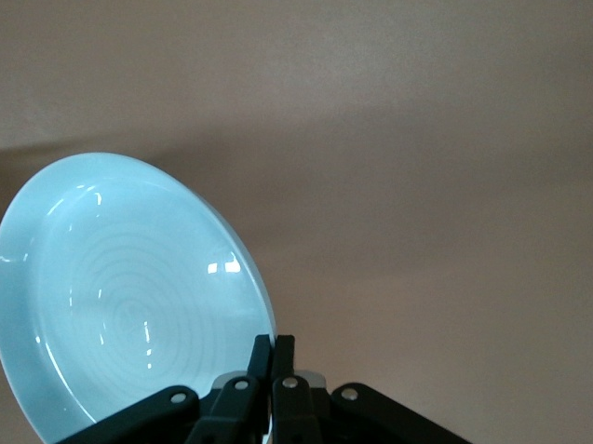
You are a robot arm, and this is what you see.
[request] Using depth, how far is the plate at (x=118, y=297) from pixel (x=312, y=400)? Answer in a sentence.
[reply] Going straight from the plate at (x=118, y=297) to pixel (x=312, y=400) covers 11.1 centimetres.
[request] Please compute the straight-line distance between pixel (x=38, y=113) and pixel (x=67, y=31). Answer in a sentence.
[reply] Between pixel (x=38, y=113) and pixel (x=67, y=31), the distance is 8.7 centimetres.
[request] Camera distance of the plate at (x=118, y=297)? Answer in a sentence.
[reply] The estimated depth of the plate at (x=118, y=297) from the camera is 17.1 centimetres.
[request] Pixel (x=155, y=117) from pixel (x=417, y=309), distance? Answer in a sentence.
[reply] From pixel (x=155, y=117) to pixel (x=417, y=309) it is 37.9 centimetres.
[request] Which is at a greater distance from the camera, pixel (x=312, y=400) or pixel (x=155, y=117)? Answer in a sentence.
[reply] Of pixel (x=312, y=400) and pixel (x=155, y=117), the one sitting further away is pixel (x=155, y=117).
